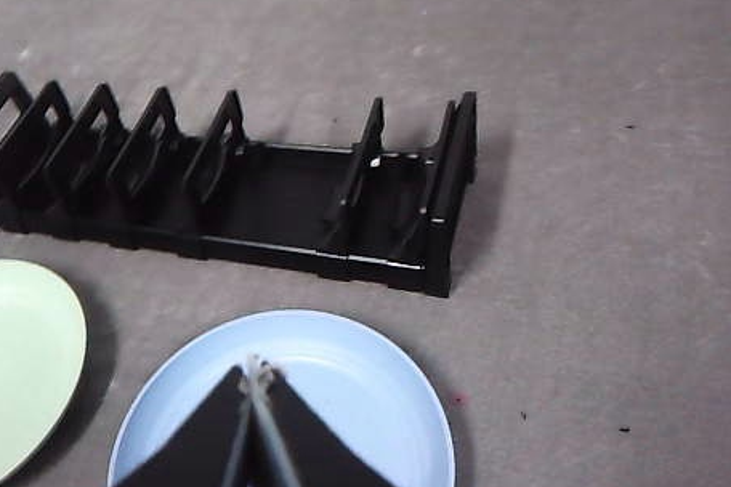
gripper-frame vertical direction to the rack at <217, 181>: down
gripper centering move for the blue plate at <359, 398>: right: 63 millimeters and down: 181 millimeters
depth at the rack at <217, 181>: 563 millimeters
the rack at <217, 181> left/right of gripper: left
